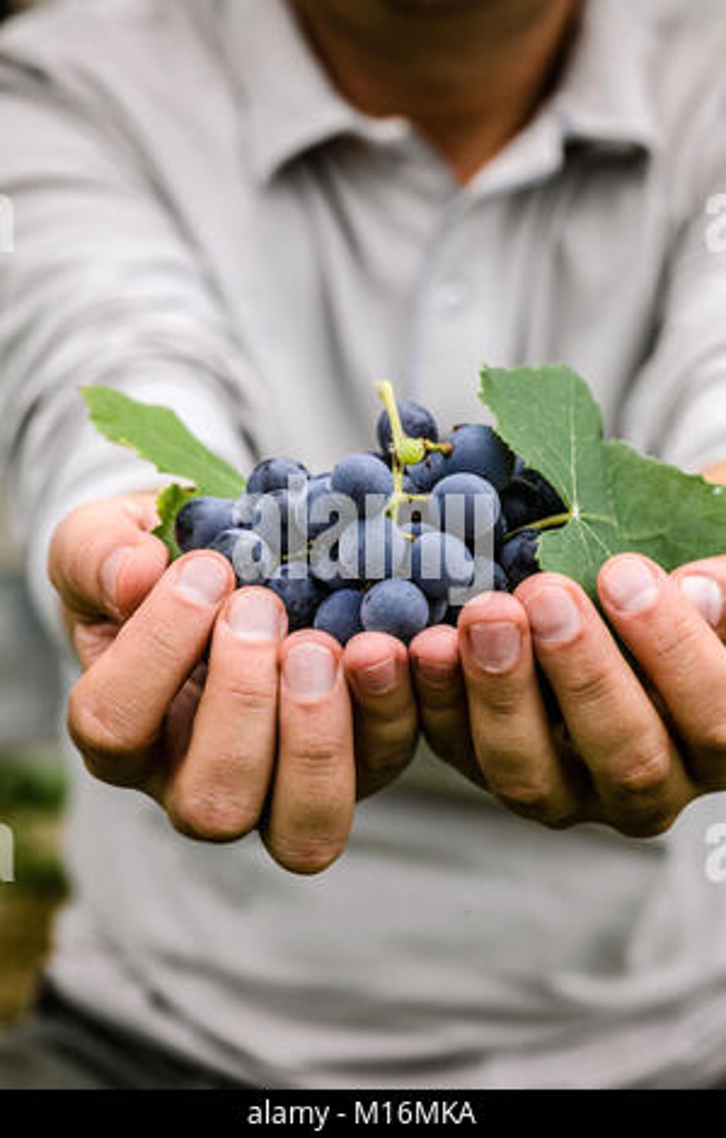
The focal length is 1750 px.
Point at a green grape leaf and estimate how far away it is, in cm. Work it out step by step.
Position in the image: (163, 453)
Edges: (98, 388), (216, 497)
Span in pixels = √((216 - 98)² + (497 - 388)²) = 161 px
True span ≈ 4.3 cm
Distance from the camera = focal length × true span / span in pixels = 1750 × 4.3 / 161 = 46.7 cm
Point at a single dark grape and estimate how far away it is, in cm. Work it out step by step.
Position in the image: (465, 507)
Edges: (439, 483), (494, 533)
Span in pixels = √((494 - 439)² + (533 - 483)²) = 74 px
True span ≈ 1.8 cm
Distance from the camera = focal length × true span / span in pixels = 1750 × 1.8 / 74 = 42.6 cm
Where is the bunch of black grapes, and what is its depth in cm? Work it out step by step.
Position in the image: (381, 531)
Edges: (182, 550), (565, 507)
Span in pixels = √((565 - 182)² + (550 - 507)²) = 385 px
True span ≈ 9.3 cm
Distance from the camera = focal length × true span / span in pixels = 1750 × 9.3 / 385 = 42.3 cm
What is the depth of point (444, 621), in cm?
42.7
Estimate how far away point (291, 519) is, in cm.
42.7
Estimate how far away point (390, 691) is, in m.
0.411
